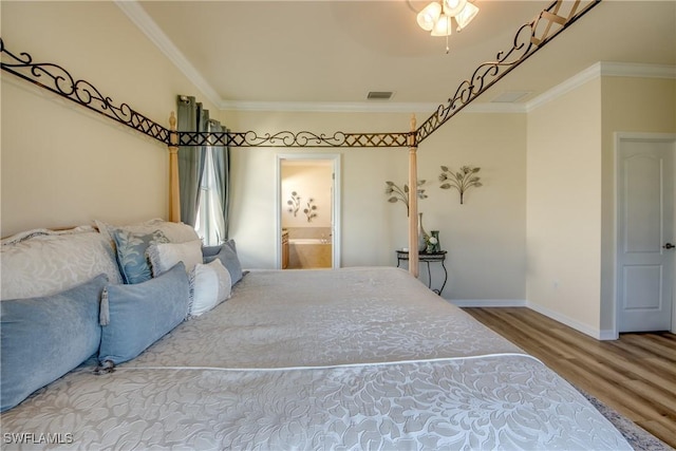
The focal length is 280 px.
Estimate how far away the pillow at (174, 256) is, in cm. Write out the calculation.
Edge pixels: (149, 261), (202, 254)
True span ≈ 26.5 cm
Span in the image = √((202 - 149)² + (261 - 254)²) = 53 px
Distance from the camera = focal length · true span / span in the image = 280 · 26.5 / 53 = 140.0 cm
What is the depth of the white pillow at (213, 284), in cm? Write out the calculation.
Edge pixels: (218, 258), (192, 316)
True span ≈ 31.9 cm
Span in the image = √((218 - 192)² + (316 - 258)²) = 64 px
Distance from the camera = focal length · true span / span in the image = 280 · 31.9 / 64 = 139.6 cm
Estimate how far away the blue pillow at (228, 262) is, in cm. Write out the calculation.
Edge pixels: (221, 243), (233, 286)
True span ≈ 31.2 cm
Span in the image = √((233 - 221)² + (286 - 243)²) = 45 px
Distance from the camera = focal length · true span / span in the image = 280 · 31.2 / 45 = 194.1 cm
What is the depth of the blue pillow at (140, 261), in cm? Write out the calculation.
Edge pixels: (112, 240), (168, 240)
True span ≈ 25.6 cm
Span in the image = 168 - 112 = 56 px
Distance from the camera = focal length · true span / span in the image = 280 · 25.6 / 56 = 128.0 cm
